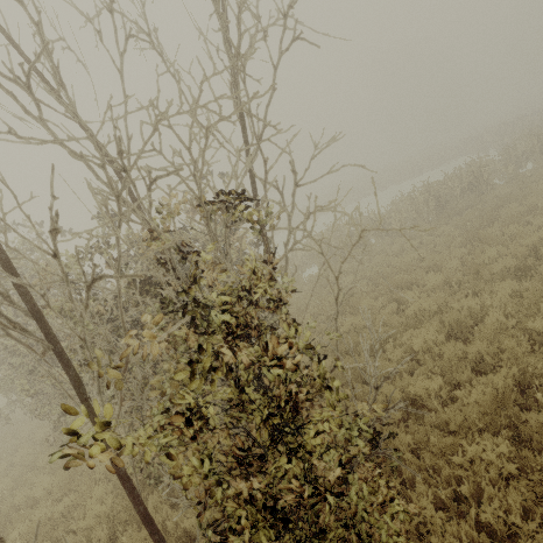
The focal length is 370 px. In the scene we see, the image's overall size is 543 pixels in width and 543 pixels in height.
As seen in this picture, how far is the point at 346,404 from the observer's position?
4.50 m

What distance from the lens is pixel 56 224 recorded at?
2.41 m

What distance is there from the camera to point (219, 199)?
3.42m

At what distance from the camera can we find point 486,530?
4.25 meters

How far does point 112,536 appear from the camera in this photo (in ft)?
20.8

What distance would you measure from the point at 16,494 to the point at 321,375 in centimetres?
1055

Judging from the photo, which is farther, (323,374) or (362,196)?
(362,196)

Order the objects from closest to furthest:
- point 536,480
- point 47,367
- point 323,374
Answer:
point 323,374
point 536,480
point 47,367

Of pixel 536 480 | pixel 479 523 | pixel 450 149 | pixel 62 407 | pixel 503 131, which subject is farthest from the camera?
pixel 450 149

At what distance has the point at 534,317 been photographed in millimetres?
7193

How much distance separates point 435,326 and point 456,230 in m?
7.25

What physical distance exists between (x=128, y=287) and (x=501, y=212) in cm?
1334

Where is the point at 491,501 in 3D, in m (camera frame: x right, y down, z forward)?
(2.47, 2.61, 4.41)

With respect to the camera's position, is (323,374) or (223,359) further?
(323,374)

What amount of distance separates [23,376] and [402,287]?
10471 mm

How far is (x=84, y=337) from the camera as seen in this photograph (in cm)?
295

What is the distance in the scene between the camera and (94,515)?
20.7ft

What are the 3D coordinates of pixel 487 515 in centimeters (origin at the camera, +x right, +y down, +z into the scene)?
(226, 257, 409)

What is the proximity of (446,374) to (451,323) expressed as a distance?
152 centimetres

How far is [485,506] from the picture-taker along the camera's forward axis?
409 cm

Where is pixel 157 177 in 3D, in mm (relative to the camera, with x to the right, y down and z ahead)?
(-954, -779, 3046)

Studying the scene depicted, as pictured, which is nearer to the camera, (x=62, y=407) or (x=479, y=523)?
(x=62, y=407)
